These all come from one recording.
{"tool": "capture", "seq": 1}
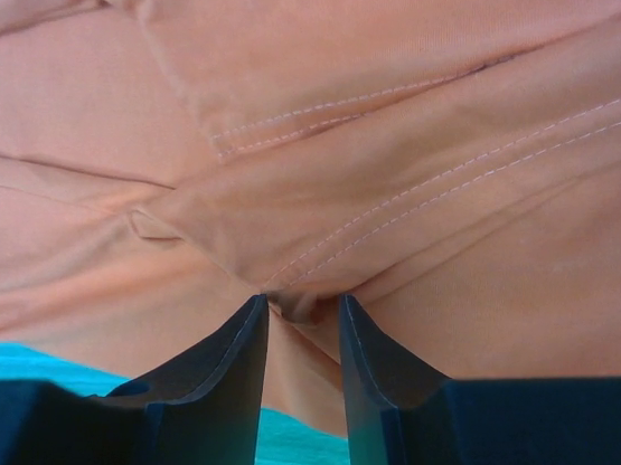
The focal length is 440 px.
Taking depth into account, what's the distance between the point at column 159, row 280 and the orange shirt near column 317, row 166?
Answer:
8.4 centimeters
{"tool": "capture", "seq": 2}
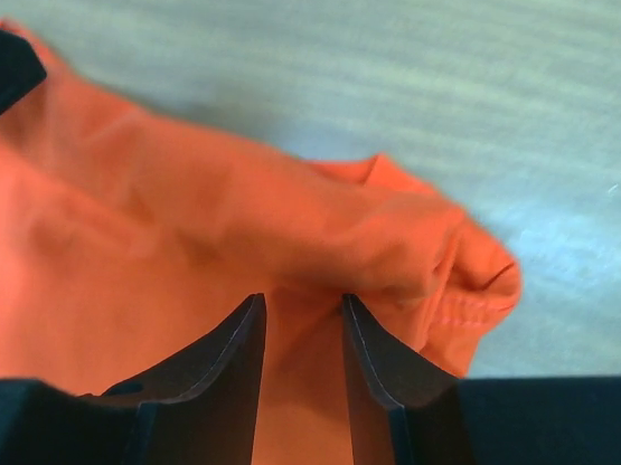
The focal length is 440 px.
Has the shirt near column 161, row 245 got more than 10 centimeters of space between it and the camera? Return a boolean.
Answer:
true
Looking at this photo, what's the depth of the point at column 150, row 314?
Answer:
19.3 centimeters
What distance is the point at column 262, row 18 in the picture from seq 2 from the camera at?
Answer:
18.3 centimeters
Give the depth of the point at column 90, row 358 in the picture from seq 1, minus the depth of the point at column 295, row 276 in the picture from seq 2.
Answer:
4.4 centimeters
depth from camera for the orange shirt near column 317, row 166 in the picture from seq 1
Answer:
14.7 centimeters
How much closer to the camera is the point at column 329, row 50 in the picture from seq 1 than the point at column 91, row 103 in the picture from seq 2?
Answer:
3.9 centimeters
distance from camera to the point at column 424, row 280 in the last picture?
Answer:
14.1 centimeters
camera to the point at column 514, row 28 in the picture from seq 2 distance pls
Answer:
16.4 centimeters
